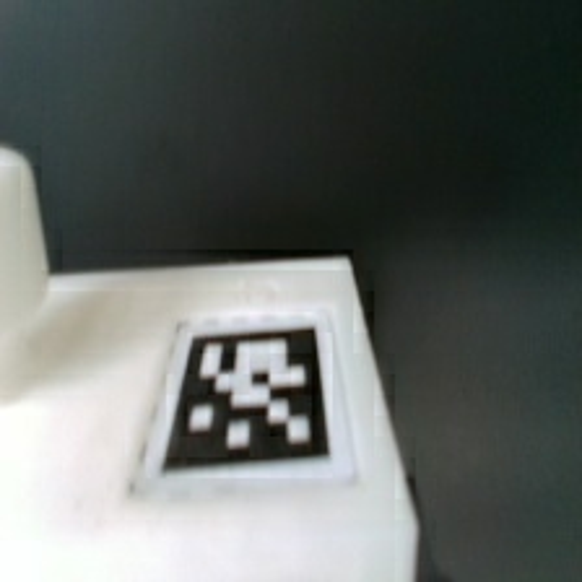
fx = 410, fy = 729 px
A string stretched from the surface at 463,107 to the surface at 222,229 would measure 5.6 cm.
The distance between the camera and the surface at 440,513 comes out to 10.8 cm.
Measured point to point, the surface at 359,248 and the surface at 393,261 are 0.8 cm apart.
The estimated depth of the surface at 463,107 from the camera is 8.9 cm.
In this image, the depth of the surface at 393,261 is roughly 9.6 cm.
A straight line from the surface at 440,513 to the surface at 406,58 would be 6.5 cm long.
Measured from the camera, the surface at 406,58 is 8.7 cm away.
